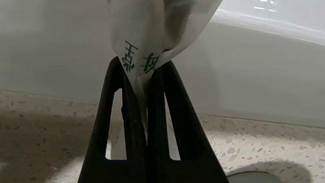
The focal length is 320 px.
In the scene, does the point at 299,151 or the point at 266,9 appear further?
the point at 266,9

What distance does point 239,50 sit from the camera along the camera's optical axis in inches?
10.11

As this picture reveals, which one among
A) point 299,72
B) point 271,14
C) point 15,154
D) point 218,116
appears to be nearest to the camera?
point 15,154

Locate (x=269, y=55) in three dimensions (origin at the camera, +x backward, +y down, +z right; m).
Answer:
(-0.268, -0.030, 0.084)

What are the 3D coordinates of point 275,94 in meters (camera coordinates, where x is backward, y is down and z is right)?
(-0.227, 0.001, 0.075)

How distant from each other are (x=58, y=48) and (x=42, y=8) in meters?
0.045

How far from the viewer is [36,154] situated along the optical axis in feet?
0.502

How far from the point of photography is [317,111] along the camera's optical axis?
0.751 feet

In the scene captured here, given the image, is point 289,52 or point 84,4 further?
point 289,52

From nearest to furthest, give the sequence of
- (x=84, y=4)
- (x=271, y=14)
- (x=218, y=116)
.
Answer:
(x=218, y=116), (x=84, y=4), (x=271, y=14)

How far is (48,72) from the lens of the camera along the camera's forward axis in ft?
0.523

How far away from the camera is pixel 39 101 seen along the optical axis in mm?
143

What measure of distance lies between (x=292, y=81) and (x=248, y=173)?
0.282ft

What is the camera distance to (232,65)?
236mm

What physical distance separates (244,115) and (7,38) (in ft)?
0.473

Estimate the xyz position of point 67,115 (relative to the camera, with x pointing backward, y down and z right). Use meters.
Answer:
(-0.145, 0.012, -0.045)

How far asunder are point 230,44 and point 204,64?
4.5 centimetres

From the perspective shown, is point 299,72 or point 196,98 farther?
point 299,72

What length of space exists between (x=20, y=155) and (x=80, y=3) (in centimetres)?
12.1

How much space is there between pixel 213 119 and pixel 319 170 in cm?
8.7

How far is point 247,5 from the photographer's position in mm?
281

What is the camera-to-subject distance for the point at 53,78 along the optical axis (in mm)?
158

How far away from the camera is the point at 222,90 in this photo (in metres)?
0.207
